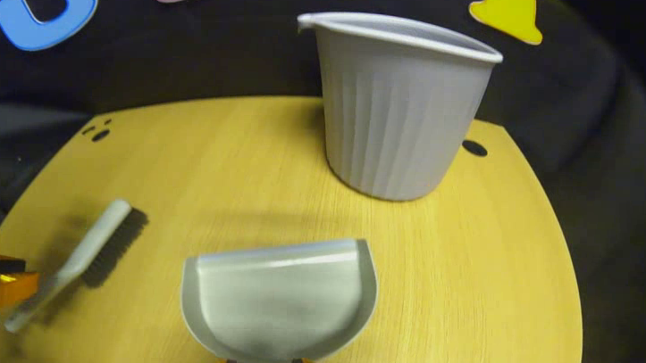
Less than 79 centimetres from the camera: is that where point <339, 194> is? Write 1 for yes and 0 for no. 1
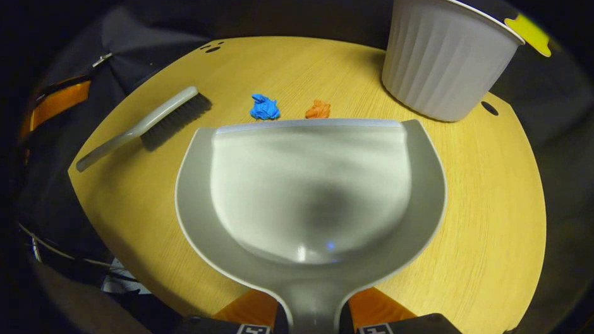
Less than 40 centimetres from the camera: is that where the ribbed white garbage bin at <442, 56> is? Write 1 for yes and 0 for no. 1
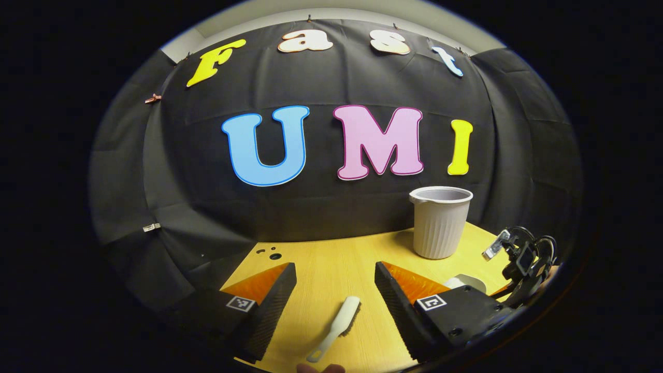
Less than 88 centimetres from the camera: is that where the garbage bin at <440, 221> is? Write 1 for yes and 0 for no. 1
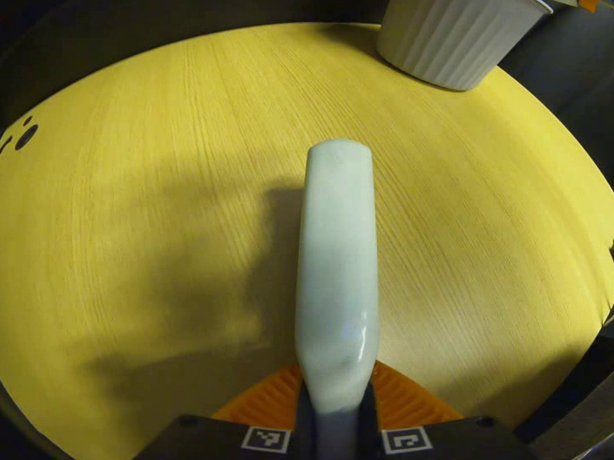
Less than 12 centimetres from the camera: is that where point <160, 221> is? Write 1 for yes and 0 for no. 0
